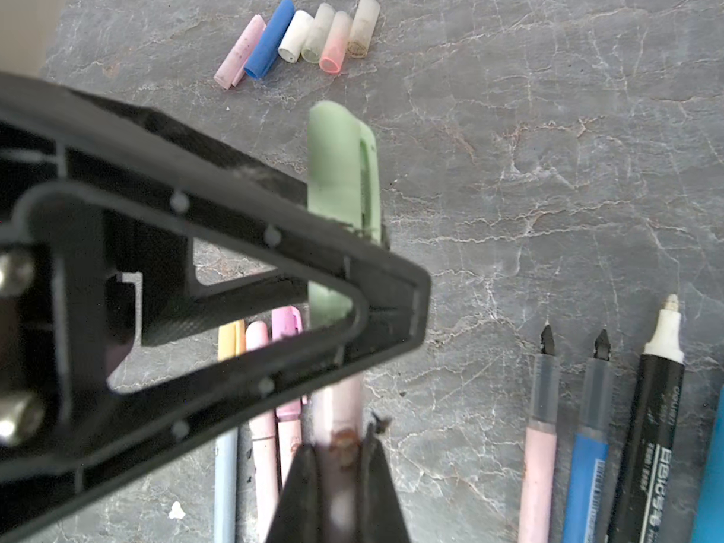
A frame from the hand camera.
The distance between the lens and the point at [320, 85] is 10.7 in.
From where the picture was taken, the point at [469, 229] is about 8.7 in away.
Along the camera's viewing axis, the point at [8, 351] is 2.3 in out.
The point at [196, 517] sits 9.0 in from the camera.
